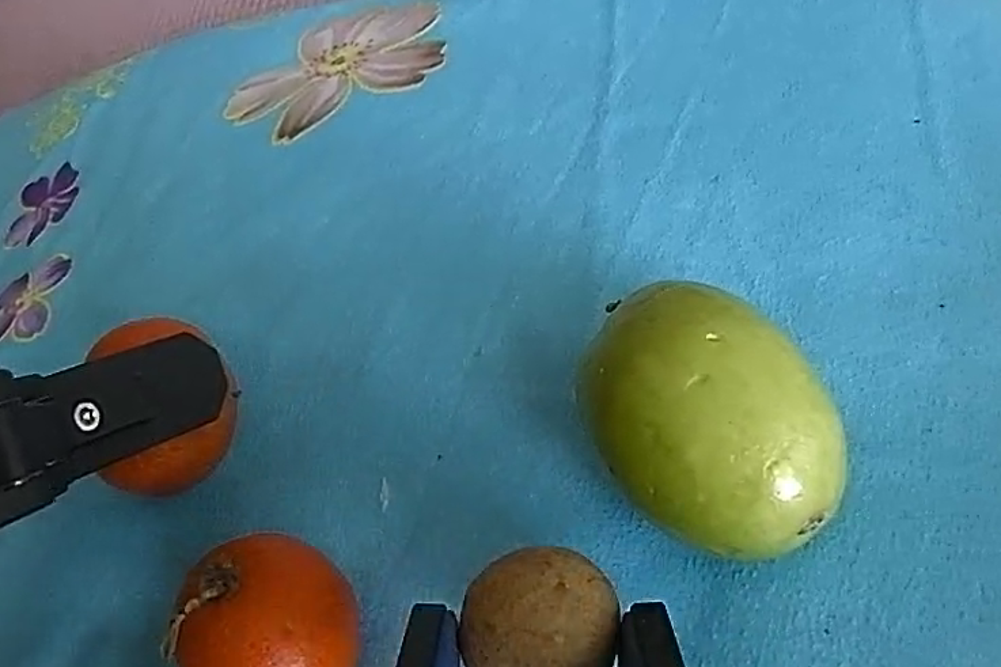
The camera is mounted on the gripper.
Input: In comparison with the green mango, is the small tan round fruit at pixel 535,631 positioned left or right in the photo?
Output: Left.
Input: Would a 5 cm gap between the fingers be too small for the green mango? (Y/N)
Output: N.
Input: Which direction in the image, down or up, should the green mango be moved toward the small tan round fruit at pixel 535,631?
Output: Down.
